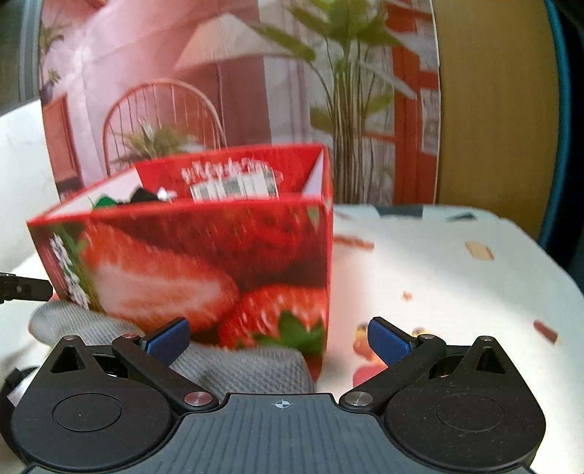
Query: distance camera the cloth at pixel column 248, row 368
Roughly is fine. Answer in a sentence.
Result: The cloth at pixel column 248, row 368 sits about 15 cm away.
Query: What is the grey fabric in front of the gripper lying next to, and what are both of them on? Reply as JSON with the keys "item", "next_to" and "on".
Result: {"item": "grey fabric", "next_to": "box with strawberry pictures", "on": "white table surface"}
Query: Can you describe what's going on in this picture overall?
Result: A black two-fingered gripper with blue pads at its fingertips reaches in from the bottom edge over a white surface. In front of it are a folded grey cloth and an open red box decorated with strawberries, with a few things inside. Behind them is a backdrop showing a plant, a lamp and a round-backed chair.
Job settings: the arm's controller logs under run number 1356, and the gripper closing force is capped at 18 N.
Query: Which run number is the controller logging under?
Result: The controller is logging under run number 1356.
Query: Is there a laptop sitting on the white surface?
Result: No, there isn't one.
